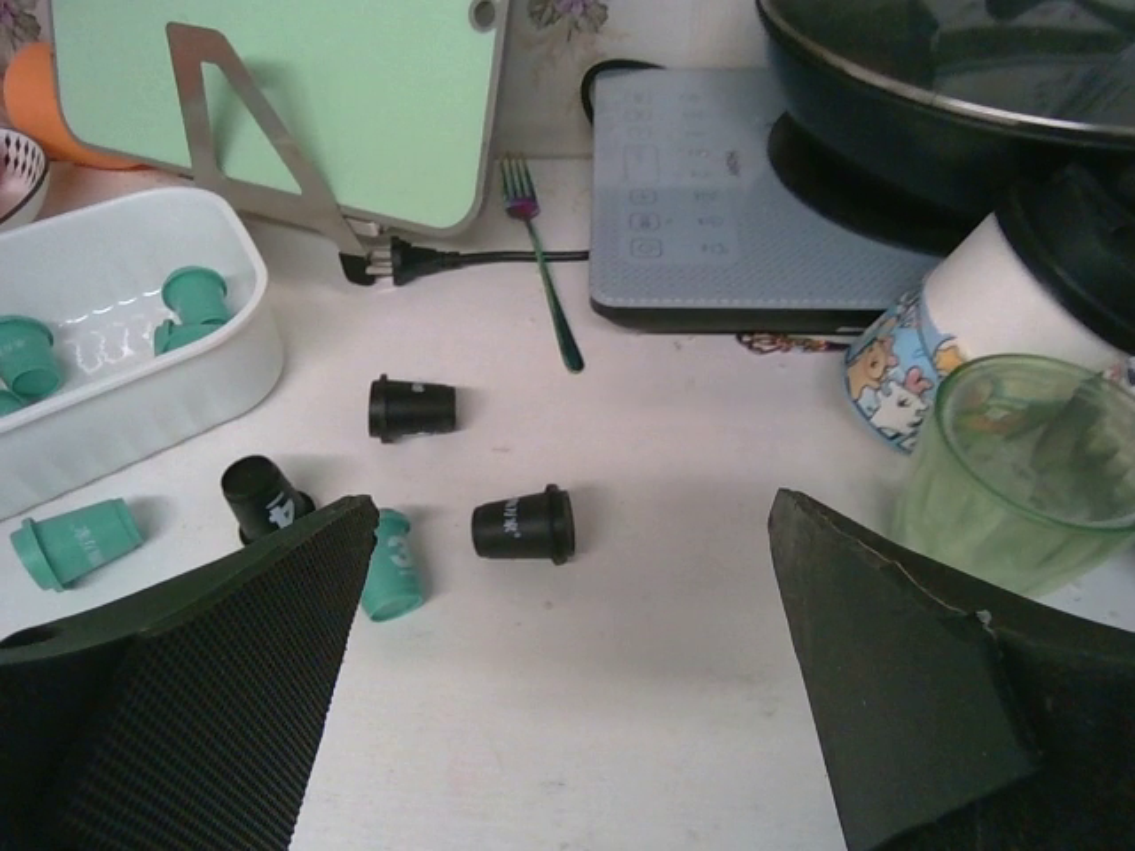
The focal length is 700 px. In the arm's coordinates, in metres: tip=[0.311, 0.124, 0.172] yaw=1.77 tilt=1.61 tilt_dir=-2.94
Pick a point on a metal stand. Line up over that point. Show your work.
Metal stand: at (195, 45)
Spot straight below the gripper: (583, 755)
Offset right in the image ~ -0.201 m
Offset up in the image ~ 0.317 m
Image right, in the arm's axes = (cos(yaw), sin(yaw)) = (cos(1.77), sin(1.77)) = (-0.198, 0.980)
Image up, in the arm's axes = (-sin(yaw), cos(yaw)) = (-0.980, -0.198)
Move = offset right * image right + offset up * image up = -0.201 * (-0.198, 0.980) + 0.317 * (-0.980, -0.198) = (-0.271, -0.260) m
New position = tip + move = (0.311, 0.124) + (-0.271, -0.260) = (0.040, -0.136) m
Length of the move = sqrt((-0.271)**2 + (-0.260)**2) = 0.376 m
Lined up before moving (within 0.02 m)? 0.376 >= 0.02, so no
